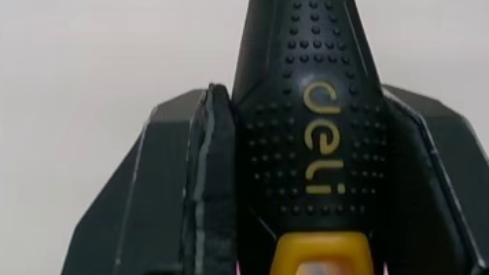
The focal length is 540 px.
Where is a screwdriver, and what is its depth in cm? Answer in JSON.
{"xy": [311, 112], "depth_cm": 7.6}
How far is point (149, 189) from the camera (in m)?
0.062
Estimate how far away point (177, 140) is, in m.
0.068
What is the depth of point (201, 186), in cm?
6.4
